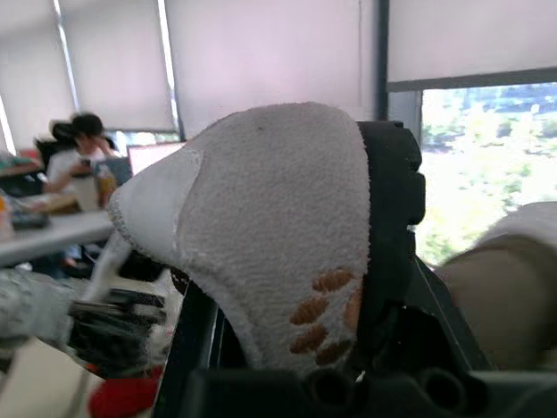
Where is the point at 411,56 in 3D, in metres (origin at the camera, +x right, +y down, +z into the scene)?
(0.362, -0.415, 0.938)

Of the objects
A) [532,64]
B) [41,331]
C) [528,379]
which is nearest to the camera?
[528,379]

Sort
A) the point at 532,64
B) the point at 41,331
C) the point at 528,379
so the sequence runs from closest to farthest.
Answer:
the point at 528,379 < the point at 41,331 < the point at 532,64

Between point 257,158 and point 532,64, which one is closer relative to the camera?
point 257,158

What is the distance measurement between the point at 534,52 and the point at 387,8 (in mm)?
394

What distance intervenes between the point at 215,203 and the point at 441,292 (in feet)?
0.164

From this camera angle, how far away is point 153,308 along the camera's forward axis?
0.265m

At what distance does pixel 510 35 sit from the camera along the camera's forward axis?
2.497 feet

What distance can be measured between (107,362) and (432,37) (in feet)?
3.259

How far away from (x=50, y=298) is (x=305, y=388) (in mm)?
353

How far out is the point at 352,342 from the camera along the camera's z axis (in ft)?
0.197

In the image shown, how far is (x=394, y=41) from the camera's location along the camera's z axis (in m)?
0.957

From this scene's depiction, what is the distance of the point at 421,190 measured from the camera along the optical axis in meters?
0.068

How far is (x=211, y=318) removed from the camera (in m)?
0.064

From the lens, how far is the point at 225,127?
0.231 feet

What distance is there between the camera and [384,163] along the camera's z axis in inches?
2.69

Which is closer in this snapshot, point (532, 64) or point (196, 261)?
point (196, 261)

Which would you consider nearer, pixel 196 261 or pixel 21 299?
pixel 196 261

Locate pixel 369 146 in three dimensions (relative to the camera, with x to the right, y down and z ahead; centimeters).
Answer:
(1.8, -1.3, 7.0)

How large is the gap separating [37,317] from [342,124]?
359mm

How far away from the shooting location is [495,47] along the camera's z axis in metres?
0.788

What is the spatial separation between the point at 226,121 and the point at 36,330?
1.128 feet

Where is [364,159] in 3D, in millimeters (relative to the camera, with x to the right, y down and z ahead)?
(16, -9, 66)
